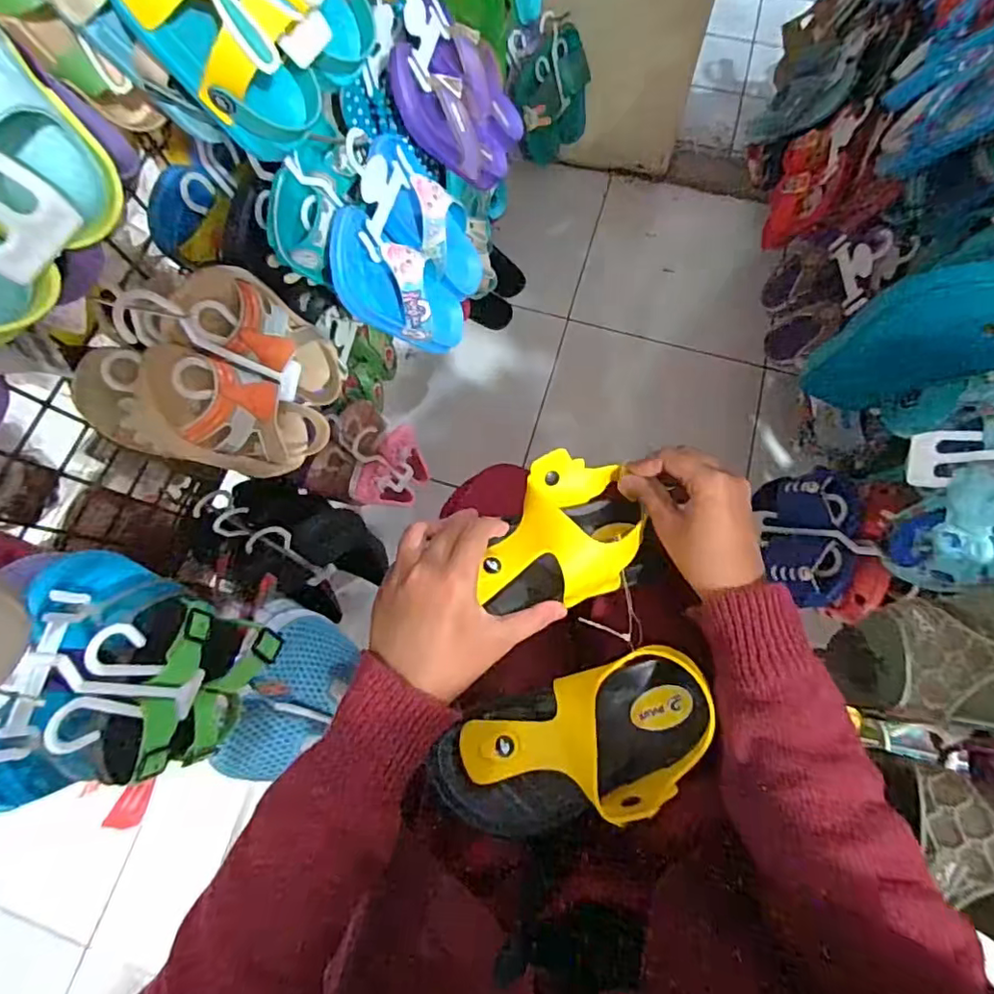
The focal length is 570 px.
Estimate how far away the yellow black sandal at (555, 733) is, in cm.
35.8
